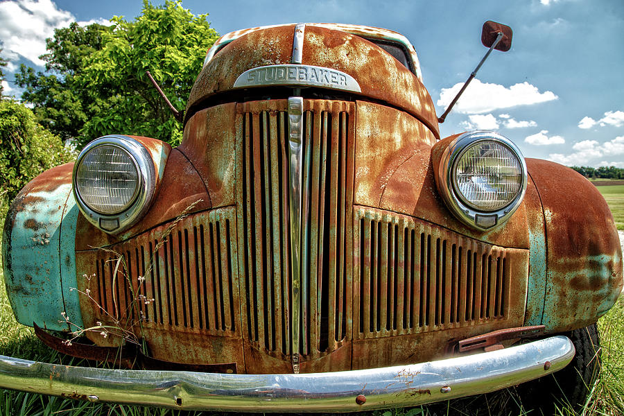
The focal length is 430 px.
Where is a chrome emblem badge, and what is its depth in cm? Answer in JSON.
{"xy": [297, 78], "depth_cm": 95.7}
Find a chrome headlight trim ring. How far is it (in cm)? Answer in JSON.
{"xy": [457, 196], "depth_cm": 98.4}
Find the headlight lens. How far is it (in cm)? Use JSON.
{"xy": [480, 177], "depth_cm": 99.3}
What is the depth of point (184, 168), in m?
1.095
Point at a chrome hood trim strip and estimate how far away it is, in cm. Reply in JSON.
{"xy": [295, 218], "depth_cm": 93.2}
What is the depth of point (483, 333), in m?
1.028
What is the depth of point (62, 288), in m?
1.076
